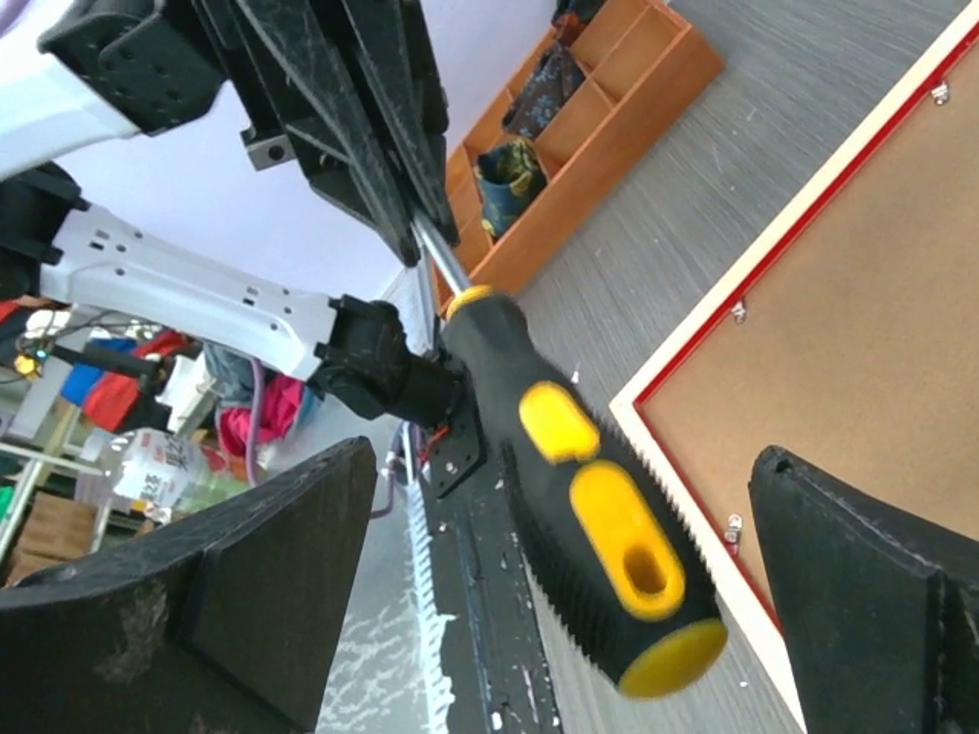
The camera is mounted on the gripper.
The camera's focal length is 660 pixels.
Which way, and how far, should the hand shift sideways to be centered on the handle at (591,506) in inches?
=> 0.2 inches to the right
